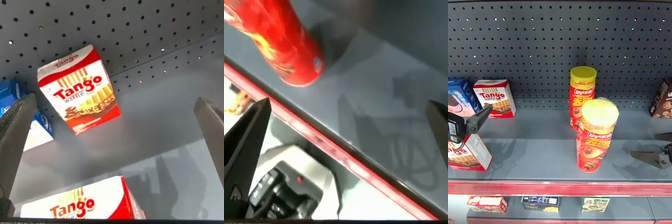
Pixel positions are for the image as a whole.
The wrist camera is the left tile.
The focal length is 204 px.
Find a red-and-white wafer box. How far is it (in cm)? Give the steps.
Position in the image: (80, 90)
Edge pixels: (51, 104), (108, 78)
Size in the image = sqrt((108 - 51)^2 + (104 - 78)^2) = 63 px
Physical size: about 10.3 cm
Distance from the camera = focal length * physical size / size in the image = 204 * 10.3 / 63 = 33.4 cm
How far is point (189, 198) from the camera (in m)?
0.273
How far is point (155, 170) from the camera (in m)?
0.311
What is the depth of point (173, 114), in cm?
36.6
